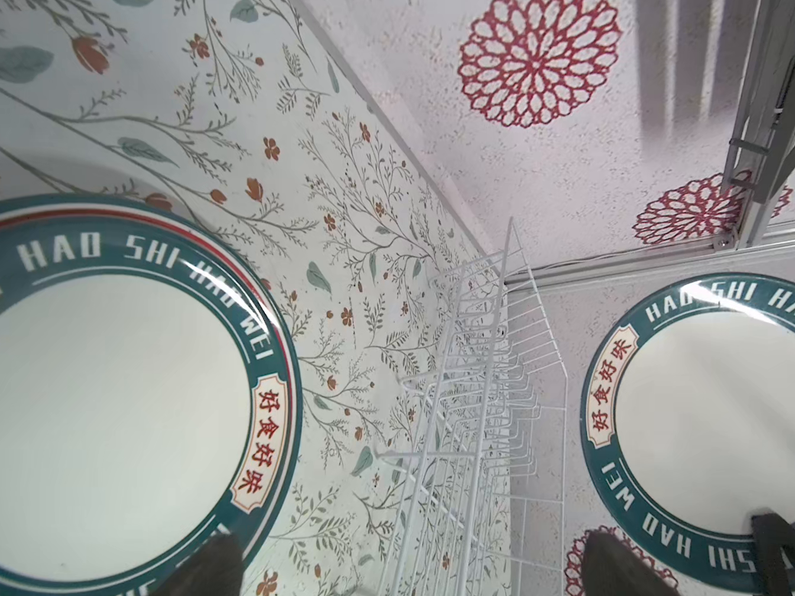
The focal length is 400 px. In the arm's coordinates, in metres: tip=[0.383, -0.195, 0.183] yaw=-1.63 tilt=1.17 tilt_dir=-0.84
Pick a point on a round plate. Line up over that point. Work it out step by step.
Round plate: pixel (747, 406)
Where the gripper would land: (68, 501)
Gap right in the image ≈ 0.236 m
Gap up in the image ≈ 0.041 m
Image right, in the arm's axes = (cos(yaw), sin(yaw)) = (cos(-1.63), sin(-1.63)) = (-0.059, -0.998)
Image up, in the arm's axes = (-sin(yaw), cos(yaw)) = (0.998, -0.059)
Move = gap right × image right + gap up × image up = 0.236 × (-0.059, -0.998) + 0.041 × (0.998, -0.059) = (0.027, -0.238) m
Goal = tip + move = (0.383, -0.195) + (0.027, -0.238) = (0.410, -0.433) m
Distance to move = √(0.027² + (-0.238)²) = 0.240 m
Lined up before the move (within 0.02 m)? 0.240 ≥ 0.02, so no
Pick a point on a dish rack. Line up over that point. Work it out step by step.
Dish rack: pixel (443, 563)
Where the gripper would land: (68, 501)
Gap right in the image ≈ 0.383 m
Gap up in the image ≈ -0.113 m
Image right, in the arm's axes = (cos(yaw), sin(yaw)) = (cos(-1.63), sin(-1.63)) = (-0.059, -0.998)
Image up, in the arm's axes = (-sin(yaw), cos(yaw)) = (0.998, -0.059)
Move = gap right × image right + gap up × image up = 0.383 × (-0.059, -0.998) + (-0.113) × (0.998, -0.059) = (-0.135, -0.376) m
Goal = tip + move = (0.383, -0.195) + (-0.135, -0.376) = (0.248, -0.571) m
Distance to move = √((-0.135)² + (-0.376)²) = 0.400 m
Lined up before the move (within 0.02 m)? 0.400 ≥ 0.02, so no
